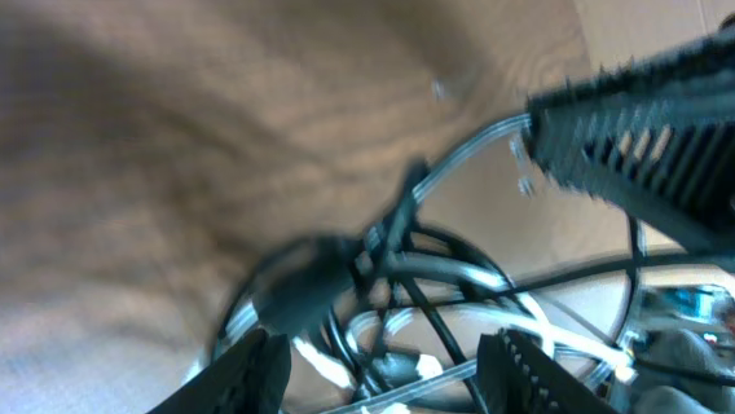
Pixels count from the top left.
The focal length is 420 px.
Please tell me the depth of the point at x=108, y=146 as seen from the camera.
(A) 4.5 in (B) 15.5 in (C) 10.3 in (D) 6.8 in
(D)
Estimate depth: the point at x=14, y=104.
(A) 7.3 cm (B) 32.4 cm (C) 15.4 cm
(C)
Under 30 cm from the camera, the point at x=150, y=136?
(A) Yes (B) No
(A)
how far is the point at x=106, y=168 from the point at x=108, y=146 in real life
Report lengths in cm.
0.9 cm
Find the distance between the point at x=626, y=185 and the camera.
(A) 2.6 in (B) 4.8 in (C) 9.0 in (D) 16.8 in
(B)
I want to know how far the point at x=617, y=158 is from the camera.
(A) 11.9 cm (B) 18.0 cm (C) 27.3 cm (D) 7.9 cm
(A)
